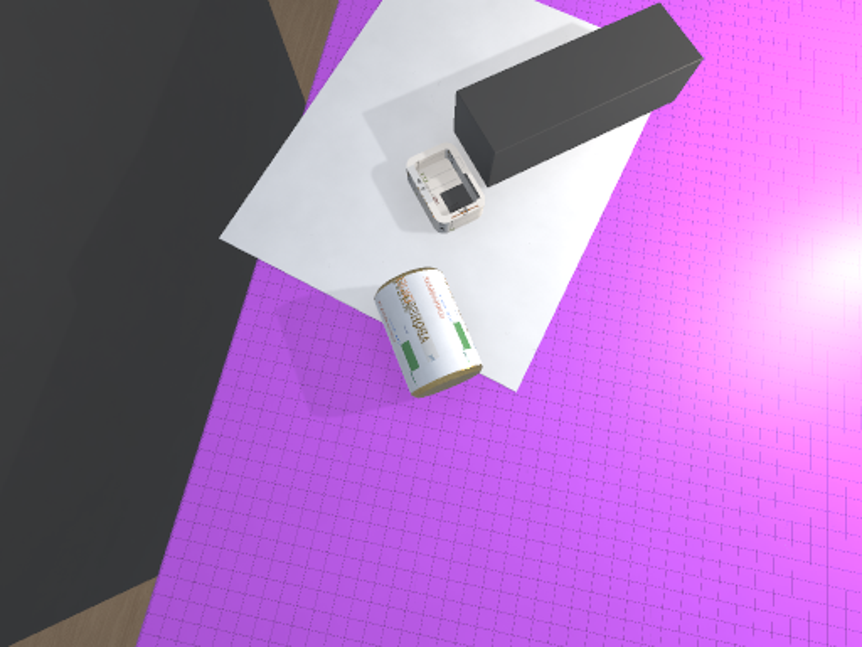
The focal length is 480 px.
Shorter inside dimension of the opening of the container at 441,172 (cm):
4.4
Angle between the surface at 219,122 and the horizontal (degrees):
90
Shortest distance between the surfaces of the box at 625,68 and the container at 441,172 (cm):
1.7
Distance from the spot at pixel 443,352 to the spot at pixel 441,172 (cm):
23.1
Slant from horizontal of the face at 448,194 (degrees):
0
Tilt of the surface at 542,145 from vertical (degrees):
0
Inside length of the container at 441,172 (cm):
7.3
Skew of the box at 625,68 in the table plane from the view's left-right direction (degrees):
27
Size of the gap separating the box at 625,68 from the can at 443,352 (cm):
12.9
